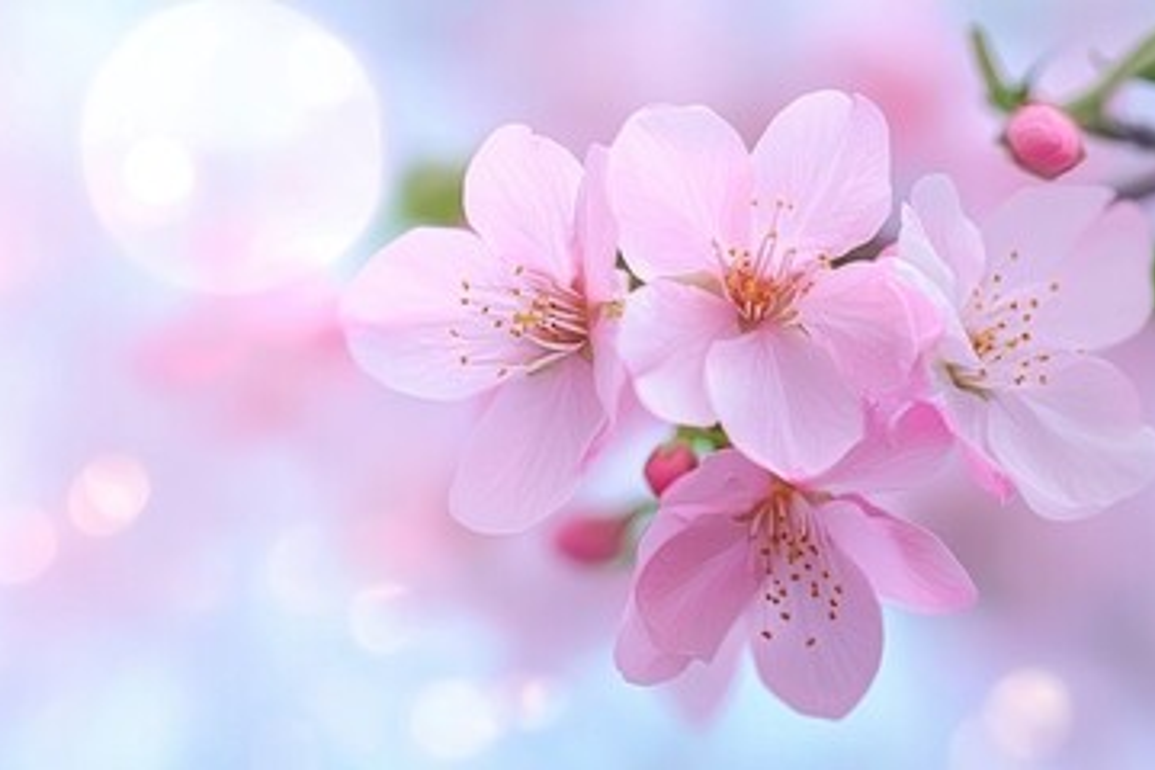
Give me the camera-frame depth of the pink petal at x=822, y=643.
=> approximately 31.4 cm
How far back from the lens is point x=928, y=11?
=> approximately 43.0 cm
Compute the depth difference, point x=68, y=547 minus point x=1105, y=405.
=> approximately 12.7 cm
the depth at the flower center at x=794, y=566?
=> approximately 31.1 cm
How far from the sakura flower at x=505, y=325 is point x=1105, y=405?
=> approximately 5.3 cm
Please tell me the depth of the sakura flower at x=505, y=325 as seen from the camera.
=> approximately 30.9 cm
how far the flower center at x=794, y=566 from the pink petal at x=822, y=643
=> approximately 0.9 cm
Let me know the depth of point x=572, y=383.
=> approximately 30.7 cm
